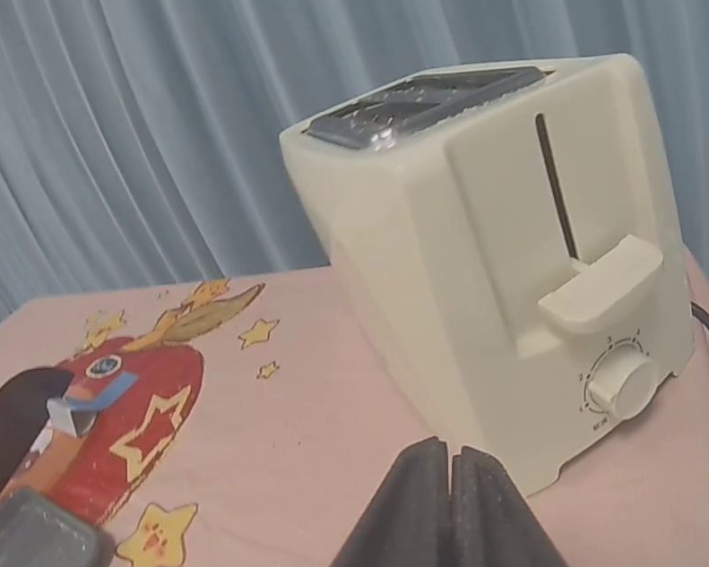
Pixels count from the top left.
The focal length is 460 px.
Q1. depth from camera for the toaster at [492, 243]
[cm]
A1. ~14.0cm

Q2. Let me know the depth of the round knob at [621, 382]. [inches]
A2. ~6.3in

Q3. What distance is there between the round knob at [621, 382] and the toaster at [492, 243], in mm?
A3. ~81mm

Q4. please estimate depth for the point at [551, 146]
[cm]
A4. ~13.6cm

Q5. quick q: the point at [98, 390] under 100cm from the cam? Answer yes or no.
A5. Yes

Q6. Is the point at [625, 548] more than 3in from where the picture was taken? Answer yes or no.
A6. Yes

